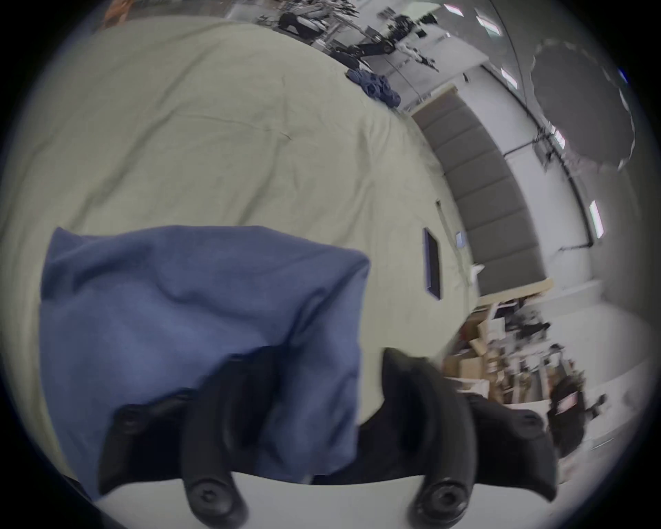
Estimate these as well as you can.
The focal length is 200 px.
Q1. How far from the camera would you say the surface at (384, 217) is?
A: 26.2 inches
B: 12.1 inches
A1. B

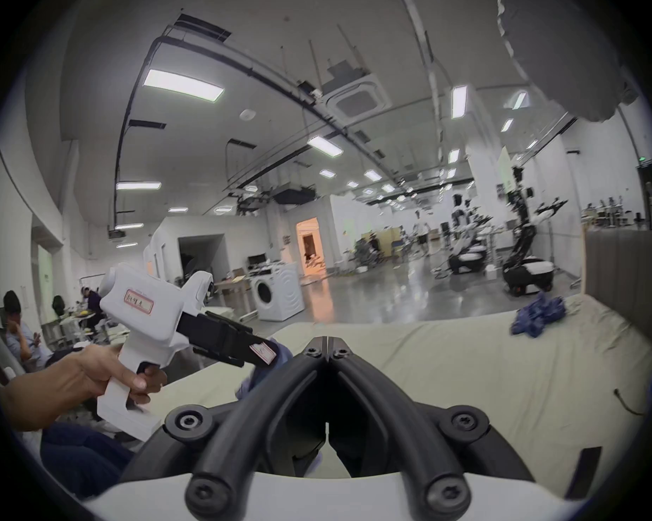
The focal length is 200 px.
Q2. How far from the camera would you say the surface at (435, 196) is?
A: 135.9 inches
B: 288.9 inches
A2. B

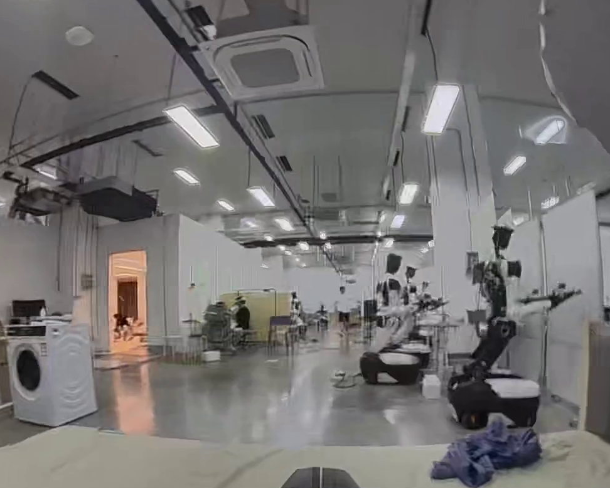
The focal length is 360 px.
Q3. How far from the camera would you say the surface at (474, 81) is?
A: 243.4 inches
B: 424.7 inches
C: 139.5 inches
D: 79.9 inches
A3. A

